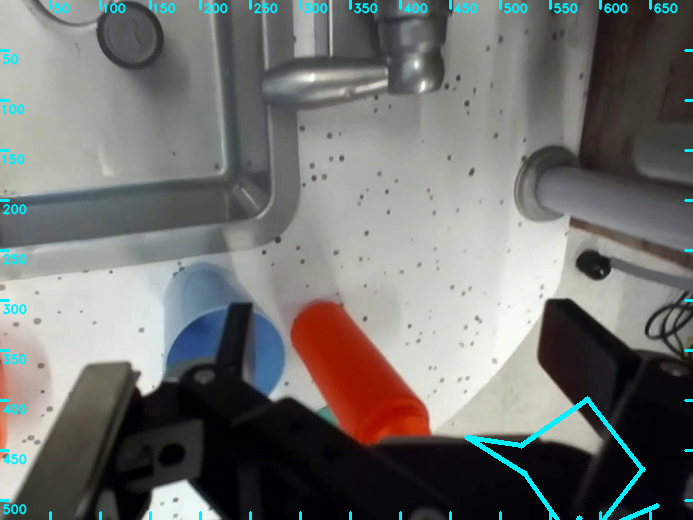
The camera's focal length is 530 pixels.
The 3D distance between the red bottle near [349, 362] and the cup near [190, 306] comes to 7 cm.
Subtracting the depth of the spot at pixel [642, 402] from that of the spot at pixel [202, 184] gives 19 cm.
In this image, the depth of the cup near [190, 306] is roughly 21 cm.
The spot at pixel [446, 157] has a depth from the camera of 28 cm.
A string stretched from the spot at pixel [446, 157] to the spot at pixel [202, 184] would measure 13 cm.
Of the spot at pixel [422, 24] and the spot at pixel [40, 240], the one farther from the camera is the spot at pixel [40, 240].
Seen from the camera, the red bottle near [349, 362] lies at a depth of 23 cm.
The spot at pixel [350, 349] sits 24 cm from the camera.
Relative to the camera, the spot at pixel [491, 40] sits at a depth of 27 cm.
